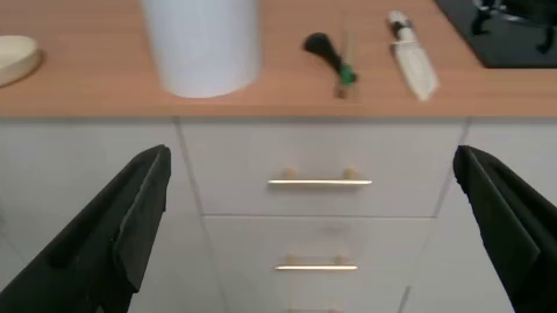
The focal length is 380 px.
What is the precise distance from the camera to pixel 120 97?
48.8cm

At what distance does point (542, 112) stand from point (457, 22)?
237 mm

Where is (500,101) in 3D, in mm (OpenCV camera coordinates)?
(273, -67, 459)

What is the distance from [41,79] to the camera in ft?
1.752

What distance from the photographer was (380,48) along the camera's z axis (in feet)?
1.856

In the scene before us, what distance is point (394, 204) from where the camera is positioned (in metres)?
0.588

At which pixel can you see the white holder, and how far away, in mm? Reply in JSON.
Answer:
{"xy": [199, 26], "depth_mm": 419}

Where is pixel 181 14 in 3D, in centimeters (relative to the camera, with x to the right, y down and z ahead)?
(-10.2, -15.1, 40.8)

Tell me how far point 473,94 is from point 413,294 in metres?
0.484

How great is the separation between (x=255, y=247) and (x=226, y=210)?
11.4 centimetres

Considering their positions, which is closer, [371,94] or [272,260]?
[371,94]

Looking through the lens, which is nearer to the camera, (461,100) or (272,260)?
(461,100)

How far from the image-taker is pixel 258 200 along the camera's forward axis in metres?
0.601

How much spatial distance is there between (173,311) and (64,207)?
16.78 inches

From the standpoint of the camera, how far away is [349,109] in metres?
0.462

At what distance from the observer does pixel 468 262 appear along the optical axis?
0.685 m

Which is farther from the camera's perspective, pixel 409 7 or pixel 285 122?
pixel 409 7

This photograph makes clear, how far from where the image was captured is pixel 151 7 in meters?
0.409
